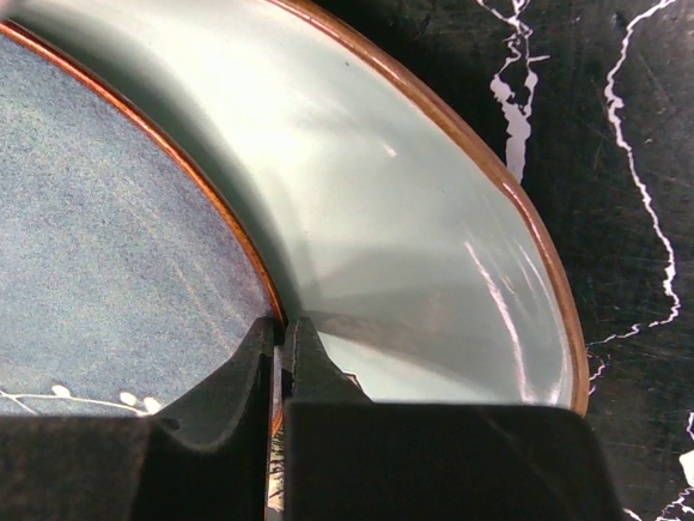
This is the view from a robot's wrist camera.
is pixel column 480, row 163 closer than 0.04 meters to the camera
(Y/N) N
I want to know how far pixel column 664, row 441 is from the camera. around 0.144 meters
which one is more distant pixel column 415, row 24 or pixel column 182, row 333 pixel column 182, row 333
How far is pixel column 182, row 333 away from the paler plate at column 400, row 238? around 0.081 meters
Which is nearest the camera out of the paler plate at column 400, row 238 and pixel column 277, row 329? the paler plate at column 400, row 238
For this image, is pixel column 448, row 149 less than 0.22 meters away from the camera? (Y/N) Y
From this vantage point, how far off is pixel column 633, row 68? around 0.095 meters
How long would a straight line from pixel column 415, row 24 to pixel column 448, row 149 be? around 0.028 meters
